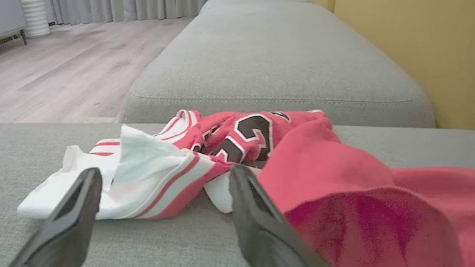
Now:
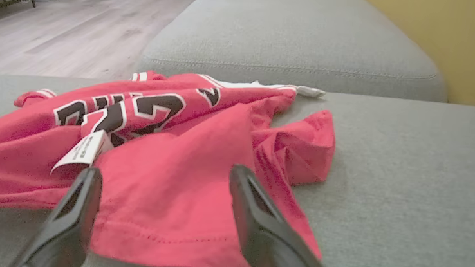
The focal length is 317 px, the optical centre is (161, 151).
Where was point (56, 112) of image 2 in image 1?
moved
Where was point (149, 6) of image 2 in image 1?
[138, 37]
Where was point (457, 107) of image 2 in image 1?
[445, 134]
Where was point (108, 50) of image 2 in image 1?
[99, 83]
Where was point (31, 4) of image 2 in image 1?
[22, 42]
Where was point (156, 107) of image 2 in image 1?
moved
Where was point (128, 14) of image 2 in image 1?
[117, 46]
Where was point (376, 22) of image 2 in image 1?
[357, 46]
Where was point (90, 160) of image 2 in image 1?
hidden
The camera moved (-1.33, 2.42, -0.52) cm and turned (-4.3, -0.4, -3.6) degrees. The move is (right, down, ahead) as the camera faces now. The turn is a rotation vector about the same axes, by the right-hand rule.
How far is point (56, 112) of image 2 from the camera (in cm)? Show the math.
In image 1: it moved, so can't triangulate
Depth by eye ~ 20.4 cm
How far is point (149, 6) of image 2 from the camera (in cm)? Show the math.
In image 1: (138, 37)
Lens distortion: small
Corrected for the turn = (138, 37) rotated by (4.3, 0.4, 3.6) degrees = (148, 8)
Shift in y = 8 - 6 = 2 px, too small to triangulate
Depth by eye ~ 264.8 cm
